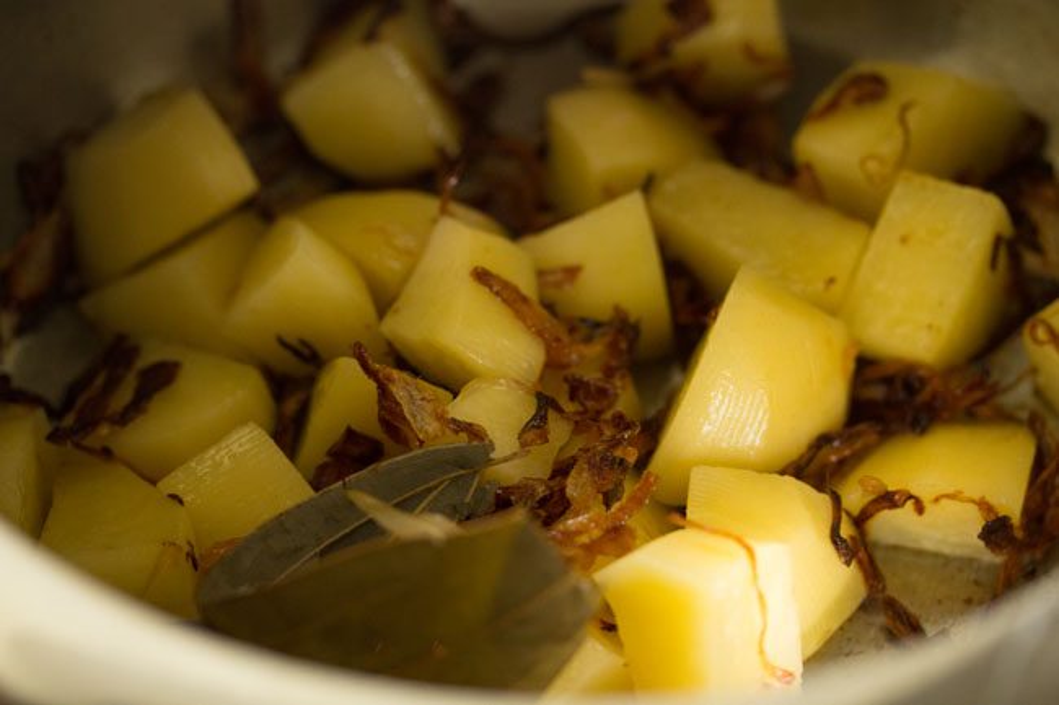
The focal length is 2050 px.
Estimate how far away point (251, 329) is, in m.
0.321
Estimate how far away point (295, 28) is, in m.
0.378
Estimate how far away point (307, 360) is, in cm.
32.2
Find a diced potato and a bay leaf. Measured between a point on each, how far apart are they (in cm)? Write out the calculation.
Diced potato: at (756, 386), depth ~ 29.9 cm
Bay leaf: at (427, 608), depth ~ 24.5 cm
Gap in the image plane ~ 5.2 cm
Depth gap = 29.9 - 24.5 = 5.4 cm
Total distance = sqrt(gap in the image plane**2 + depth gap**2) = sqrt(5.2**2 + 5.4**2) = 7.5 cm
